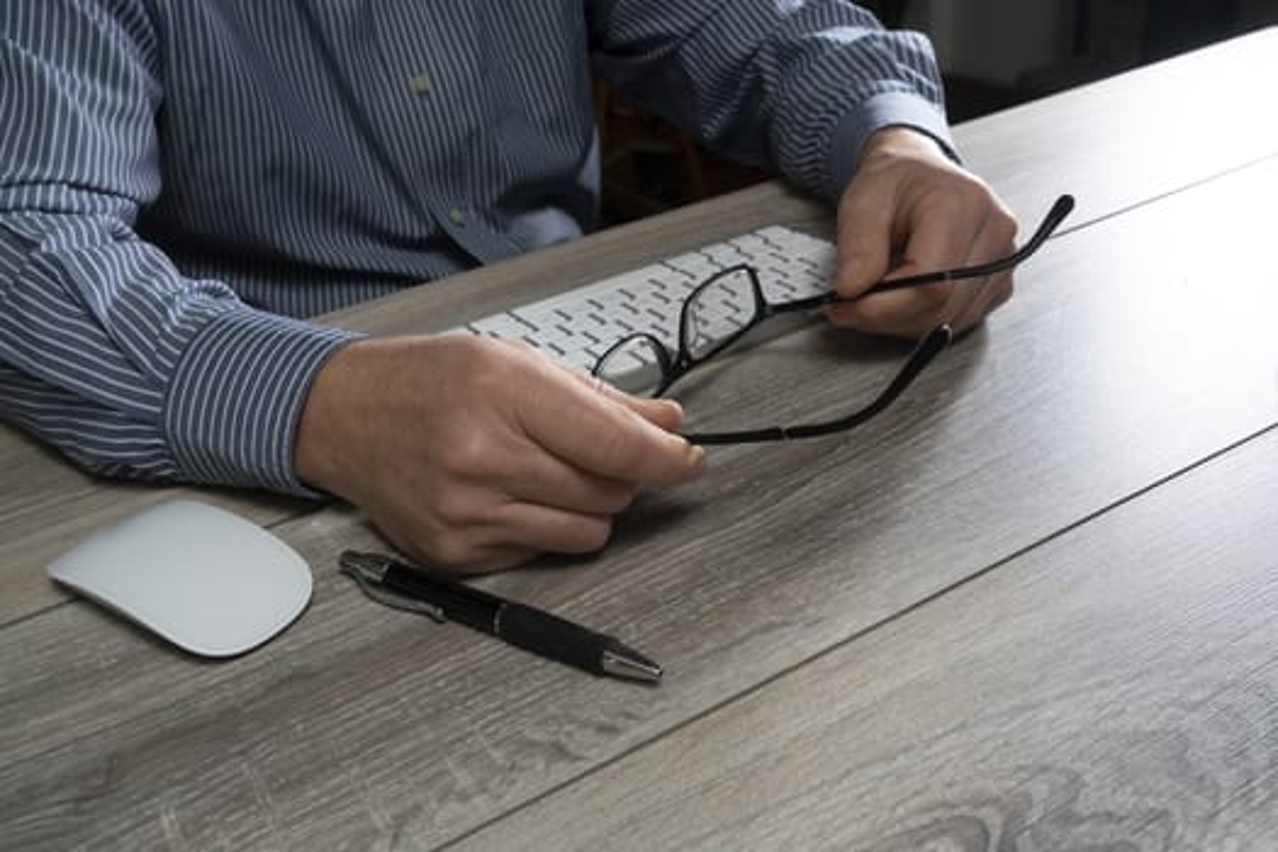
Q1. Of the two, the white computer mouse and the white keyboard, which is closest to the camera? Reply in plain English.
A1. The white computer mouse sits closer.

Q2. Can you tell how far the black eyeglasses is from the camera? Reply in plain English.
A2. Its depth is about 872 millimetres.

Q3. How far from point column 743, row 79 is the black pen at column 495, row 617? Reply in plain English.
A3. Somewhere around 536 millimetres.

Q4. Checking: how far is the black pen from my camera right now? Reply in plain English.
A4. About 685 millimetres from the camera.

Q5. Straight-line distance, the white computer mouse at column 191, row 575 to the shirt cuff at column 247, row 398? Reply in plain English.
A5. approx 94 millimetres

